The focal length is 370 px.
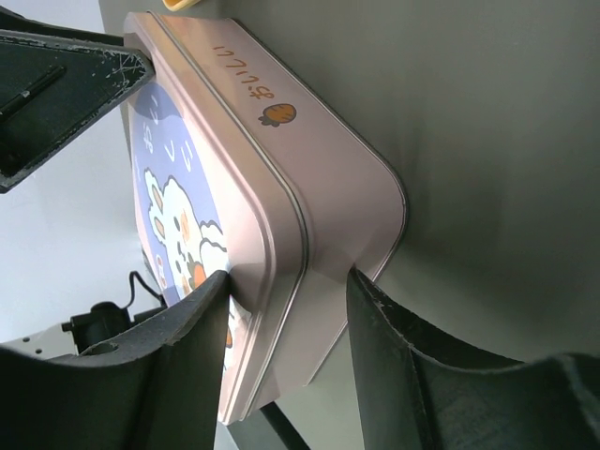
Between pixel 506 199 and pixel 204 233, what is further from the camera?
pixel 204 233

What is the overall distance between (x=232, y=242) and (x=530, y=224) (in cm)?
9.4

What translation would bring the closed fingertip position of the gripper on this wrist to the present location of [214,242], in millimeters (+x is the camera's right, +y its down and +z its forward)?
(-31, -14, 1)

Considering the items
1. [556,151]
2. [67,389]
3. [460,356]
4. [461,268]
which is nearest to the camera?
[67,389]

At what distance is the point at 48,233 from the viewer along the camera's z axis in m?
0.696

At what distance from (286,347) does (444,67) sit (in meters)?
0.122

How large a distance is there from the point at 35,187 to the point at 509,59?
30.70 inches

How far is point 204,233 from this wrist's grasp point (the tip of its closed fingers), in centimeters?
4.2

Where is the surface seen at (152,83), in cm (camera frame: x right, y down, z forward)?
(-7.1, -7.0, 17.6)

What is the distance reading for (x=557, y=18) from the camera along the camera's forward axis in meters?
0.086

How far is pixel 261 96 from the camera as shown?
0.159 meters

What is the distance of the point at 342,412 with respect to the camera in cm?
21.6

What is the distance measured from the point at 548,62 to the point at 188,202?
0.459 ft

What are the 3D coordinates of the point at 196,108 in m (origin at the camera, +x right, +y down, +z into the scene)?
(-0.040, -0.046, 0.141)

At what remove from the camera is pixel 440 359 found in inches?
2.62

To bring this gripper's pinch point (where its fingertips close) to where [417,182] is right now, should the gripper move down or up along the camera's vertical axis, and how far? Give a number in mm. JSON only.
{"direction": "up", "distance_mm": 37}

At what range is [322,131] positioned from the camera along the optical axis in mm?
148

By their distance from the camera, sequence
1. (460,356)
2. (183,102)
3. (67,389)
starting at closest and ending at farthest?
(67,389) < (460,356) < (183,102)

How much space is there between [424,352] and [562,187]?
0.191 feet

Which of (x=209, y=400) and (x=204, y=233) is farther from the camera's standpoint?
(x=204, y=233)

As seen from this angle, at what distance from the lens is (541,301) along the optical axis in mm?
103

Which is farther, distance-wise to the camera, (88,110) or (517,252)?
(88,110)

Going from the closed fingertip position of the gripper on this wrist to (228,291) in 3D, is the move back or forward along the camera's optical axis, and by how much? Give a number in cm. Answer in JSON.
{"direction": "back", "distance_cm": 2.6}

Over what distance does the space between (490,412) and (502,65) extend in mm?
90

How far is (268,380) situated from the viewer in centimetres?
17.5

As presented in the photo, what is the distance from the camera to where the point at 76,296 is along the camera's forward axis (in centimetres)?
75.8

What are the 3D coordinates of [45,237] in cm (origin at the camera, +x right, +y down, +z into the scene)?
(-48.7, 1.8, 69.5)
